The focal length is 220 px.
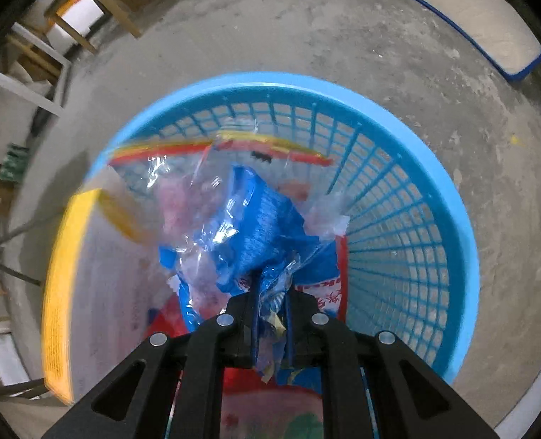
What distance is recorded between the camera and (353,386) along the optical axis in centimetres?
4.1

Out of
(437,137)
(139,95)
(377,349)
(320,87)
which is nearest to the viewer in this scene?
(377,349)

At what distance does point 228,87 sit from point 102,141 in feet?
1.673

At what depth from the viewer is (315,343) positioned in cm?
6.4

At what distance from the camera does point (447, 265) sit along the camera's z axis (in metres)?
0.076

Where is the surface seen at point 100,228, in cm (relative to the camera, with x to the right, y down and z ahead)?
(-7.9, 0.4, 7.9)

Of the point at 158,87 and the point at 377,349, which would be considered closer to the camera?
the point at 377,349

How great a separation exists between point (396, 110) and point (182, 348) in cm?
39.8

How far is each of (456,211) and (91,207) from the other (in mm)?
158

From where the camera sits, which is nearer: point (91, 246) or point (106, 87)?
point (91, 246)

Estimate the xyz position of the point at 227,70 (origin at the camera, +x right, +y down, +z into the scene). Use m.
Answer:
(-0.082, -0.287, 0.343)

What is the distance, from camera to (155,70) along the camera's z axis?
15.08 inches

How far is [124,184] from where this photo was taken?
9.0 cm

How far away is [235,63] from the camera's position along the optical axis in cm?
34.2

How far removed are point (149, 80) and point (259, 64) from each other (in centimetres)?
27.2

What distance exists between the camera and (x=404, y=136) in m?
0.072

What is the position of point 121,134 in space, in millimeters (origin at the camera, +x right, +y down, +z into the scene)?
(-82, -47, 93)

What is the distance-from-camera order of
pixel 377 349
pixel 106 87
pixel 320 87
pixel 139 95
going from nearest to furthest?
pixel 377 349 → pixel 320 87 → pixel 139 95 → pixel 106 87

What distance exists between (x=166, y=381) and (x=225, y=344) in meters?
0.025

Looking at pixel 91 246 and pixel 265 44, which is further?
pixel 265 44

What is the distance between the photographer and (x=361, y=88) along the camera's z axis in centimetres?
29.8

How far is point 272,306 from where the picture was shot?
0.087 m
